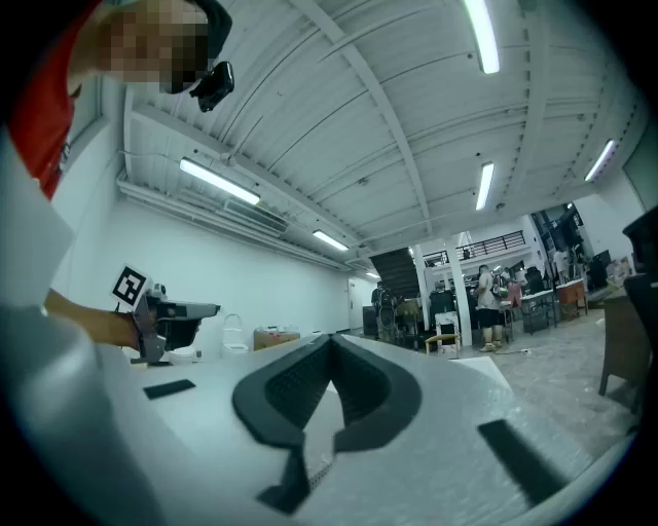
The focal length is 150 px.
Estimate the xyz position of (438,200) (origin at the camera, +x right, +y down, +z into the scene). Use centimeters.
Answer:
(210.9, -116.8, 257.1)

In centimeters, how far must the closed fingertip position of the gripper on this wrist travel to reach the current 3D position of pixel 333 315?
511.5

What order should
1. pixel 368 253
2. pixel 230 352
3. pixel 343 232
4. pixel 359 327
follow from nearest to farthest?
pixel 230 352 → pixel 343 232 → pixel 368 253 → pixel 359 327

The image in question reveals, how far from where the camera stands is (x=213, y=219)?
237.5cm

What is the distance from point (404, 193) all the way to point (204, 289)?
4022mm

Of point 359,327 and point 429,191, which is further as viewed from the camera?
point 359,327

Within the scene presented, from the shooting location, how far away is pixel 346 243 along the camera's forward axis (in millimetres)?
4235

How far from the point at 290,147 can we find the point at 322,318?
167.84 inches

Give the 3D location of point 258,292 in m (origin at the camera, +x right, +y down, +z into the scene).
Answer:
(-1.600, 0.709, 3.221)

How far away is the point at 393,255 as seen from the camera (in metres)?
4.608

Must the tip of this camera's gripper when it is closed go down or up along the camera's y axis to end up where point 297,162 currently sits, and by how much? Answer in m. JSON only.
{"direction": "up", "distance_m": 1.370}

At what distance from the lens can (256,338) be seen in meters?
2.732

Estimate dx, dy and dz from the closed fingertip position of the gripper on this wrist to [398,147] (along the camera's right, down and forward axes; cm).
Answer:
(86.3, -148.7, 151.0)

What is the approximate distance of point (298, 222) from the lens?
327.0 cm

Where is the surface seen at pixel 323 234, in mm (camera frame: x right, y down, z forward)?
(-148, -517, 3083)

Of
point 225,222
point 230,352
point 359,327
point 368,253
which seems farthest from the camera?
point 359,327

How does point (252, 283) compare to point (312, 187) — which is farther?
point (252, 283)

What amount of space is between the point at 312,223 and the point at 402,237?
2.490 m

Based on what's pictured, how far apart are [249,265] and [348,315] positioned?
3887 millimetres

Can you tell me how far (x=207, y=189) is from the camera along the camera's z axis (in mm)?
2061

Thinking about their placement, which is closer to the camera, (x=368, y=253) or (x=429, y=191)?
(x=429, y=191)

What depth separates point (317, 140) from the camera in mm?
1557

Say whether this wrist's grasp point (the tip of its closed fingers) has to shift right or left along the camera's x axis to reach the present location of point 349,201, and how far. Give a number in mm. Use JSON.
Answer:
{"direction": "right", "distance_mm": 342}

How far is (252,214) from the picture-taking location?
2592 mm

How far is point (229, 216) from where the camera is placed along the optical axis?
2455 millimetres

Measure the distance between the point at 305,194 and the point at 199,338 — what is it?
123.91 inches

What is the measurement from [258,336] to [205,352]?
1047 millimetres
